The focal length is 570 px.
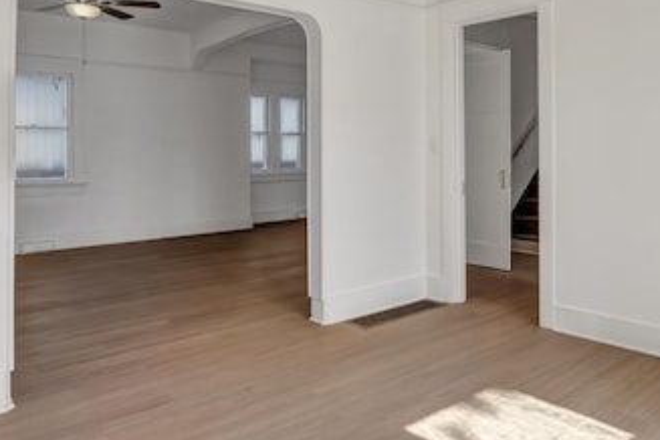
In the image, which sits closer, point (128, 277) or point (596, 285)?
point (596, 285)

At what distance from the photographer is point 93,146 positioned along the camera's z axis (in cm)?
837

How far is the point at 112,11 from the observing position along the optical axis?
6.00m

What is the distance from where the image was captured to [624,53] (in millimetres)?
3400

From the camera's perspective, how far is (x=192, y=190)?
30.3 ft

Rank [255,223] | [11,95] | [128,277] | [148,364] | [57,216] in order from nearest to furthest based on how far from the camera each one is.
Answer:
[11,95], [148,364], [128,277], [57,216], [255,223]

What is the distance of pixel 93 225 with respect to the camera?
8487 millimetres

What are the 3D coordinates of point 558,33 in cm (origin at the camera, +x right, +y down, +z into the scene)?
(162, -133, 376)

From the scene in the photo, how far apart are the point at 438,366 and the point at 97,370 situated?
6.79ft

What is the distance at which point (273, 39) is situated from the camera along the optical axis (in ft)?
30.5

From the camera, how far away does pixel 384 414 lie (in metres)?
2.99

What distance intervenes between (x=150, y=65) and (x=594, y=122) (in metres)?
6.80

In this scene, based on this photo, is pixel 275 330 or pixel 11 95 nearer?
pixel 11 95

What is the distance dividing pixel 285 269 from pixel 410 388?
138 inches

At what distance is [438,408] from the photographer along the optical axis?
3.00 metres

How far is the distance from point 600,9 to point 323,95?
6.86 feet

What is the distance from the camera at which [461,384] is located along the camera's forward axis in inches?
129

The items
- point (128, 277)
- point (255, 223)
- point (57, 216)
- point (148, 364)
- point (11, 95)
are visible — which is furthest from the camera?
point (255, 223)

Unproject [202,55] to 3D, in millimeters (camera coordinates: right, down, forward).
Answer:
(-1818, -2465, 8760)

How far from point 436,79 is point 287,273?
2749 millimetres

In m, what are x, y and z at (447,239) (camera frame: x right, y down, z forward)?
(1.03, 0.16, 4.89)

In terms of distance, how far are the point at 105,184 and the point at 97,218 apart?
0.47m
